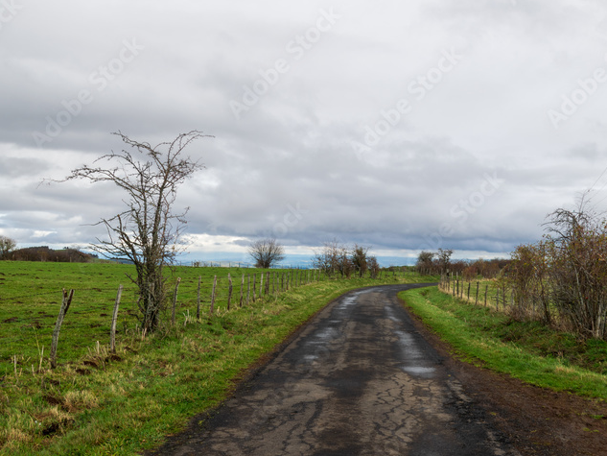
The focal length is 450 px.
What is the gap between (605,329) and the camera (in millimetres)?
14106

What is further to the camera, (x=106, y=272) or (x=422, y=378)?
(x=106, y=272)

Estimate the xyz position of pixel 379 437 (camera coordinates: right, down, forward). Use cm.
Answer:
(119, 327, 675)

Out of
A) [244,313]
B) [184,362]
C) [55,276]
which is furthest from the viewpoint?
[55,276]

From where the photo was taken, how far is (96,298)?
100 feet

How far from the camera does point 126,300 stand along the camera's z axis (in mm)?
28832

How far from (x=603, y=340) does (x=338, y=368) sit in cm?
921

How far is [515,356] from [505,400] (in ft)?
15.3

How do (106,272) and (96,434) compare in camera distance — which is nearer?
(96,434)

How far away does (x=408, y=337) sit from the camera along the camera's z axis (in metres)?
16.7

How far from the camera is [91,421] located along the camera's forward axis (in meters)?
7.54

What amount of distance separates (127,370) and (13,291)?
86.4 feet

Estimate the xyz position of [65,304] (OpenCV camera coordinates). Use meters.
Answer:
(-5.75, 1.92, 11.41)

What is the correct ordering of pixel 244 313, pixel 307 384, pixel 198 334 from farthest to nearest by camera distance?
pixel 244 313
pixel 198 334
pixel 307 384

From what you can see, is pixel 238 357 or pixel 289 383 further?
pixel 238 357

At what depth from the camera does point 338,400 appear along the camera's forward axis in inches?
342

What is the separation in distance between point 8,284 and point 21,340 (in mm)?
25478

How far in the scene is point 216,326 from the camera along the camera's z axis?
16.7 meters

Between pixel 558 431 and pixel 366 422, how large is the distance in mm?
3202

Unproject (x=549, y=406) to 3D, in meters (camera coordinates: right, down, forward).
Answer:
(4.92, 3.57, 8.41)

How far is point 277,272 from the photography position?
70514 mm

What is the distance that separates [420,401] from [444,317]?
599 inches

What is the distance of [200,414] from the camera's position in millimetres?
8005
